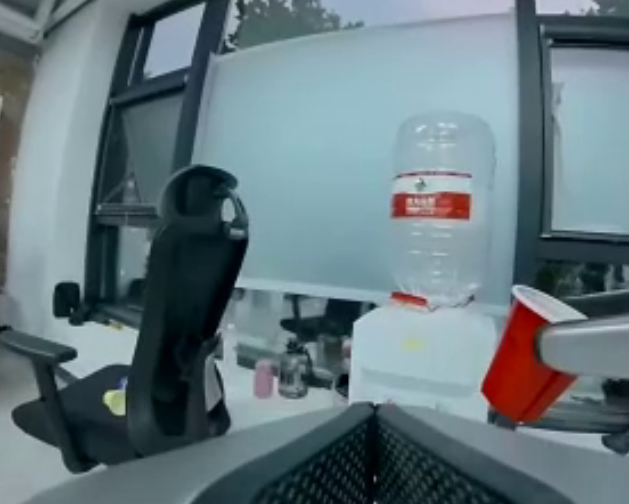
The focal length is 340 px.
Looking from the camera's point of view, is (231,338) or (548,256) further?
(231,338)

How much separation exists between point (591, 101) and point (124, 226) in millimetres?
2539

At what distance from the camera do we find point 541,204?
0.988 metres

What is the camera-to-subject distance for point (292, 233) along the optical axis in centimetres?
150.2

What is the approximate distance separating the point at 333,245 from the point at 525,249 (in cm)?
73.3

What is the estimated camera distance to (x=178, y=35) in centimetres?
201.1

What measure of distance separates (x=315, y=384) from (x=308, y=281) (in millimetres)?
427

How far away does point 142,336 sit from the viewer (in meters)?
0.731

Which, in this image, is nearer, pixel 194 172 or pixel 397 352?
pixel 397 352

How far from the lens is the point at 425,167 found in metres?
0.683

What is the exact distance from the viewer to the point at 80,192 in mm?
2070

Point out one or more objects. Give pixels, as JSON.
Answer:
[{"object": "cup", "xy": [529, 359]}]

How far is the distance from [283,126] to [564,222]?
1.226 metres

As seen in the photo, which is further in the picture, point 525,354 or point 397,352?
point 397,352

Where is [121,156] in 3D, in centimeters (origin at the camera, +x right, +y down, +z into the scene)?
(-126.2, -61.3, 211.0)

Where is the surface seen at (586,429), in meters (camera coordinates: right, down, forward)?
(0.962, 0.658, 0.935)

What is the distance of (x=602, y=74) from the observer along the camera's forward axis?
89.8cm

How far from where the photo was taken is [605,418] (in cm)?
93.6
